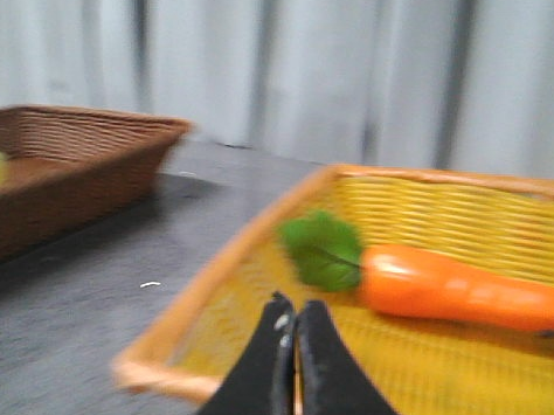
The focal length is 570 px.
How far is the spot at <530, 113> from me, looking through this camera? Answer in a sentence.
The z-distance from the camera to the spot at <530, 113> is 57.3cm.
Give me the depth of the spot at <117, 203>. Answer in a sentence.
In this image, the depth of the spot at <117, 203> is roughly 50.2cm.
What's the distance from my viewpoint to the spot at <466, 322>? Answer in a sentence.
The z-distance from the camera to the spot at <466, 322> is 33.3cm.
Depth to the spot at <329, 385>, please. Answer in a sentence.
The spot at <329, 385> is at a depth of 8.1cm.
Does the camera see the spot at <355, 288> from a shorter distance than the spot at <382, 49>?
yes
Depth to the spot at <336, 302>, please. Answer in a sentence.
The distance between the lens and the spot at <336, 302> is 34.6cm.
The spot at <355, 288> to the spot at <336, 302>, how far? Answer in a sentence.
Measured point to point, the spot at <355, 288> and the spot at <336, 302> are 1.5cm apart.
